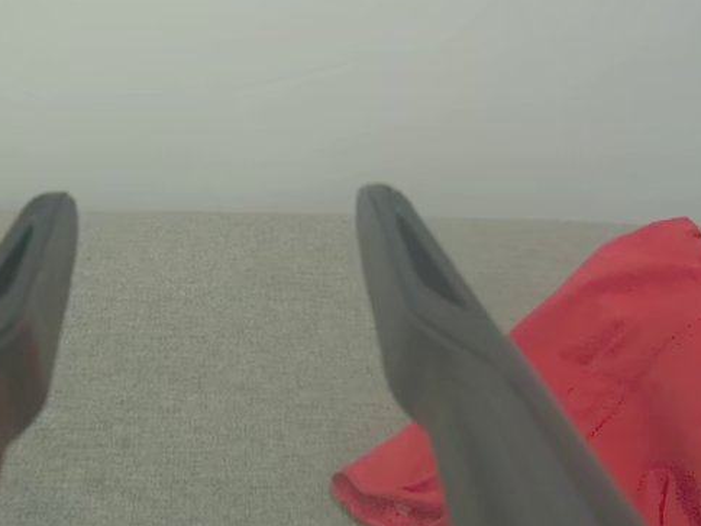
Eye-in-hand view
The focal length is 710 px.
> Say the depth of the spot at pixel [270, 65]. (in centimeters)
59.3
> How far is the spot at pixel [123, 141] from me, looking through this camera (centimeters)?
61.1
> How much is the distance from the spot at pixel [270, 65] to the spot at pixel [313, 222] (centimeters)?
18.4
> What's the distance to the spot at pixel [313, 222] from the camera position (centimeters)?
48.3
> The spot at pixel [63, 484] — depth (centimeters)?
27.4
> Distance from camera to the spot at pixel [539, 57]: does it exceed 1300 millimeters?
No
